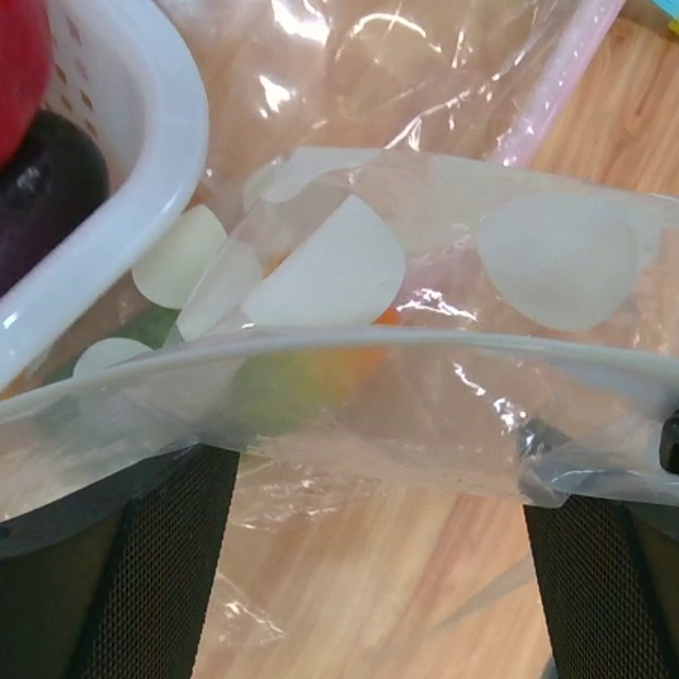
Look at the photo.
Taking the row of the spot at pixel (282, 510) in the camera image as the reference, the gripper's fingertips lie above it.
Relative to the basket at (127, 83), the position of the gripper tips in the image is lower.
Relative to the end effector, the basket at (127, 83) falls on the left.
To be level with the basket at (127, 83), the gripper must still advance 57 mm.
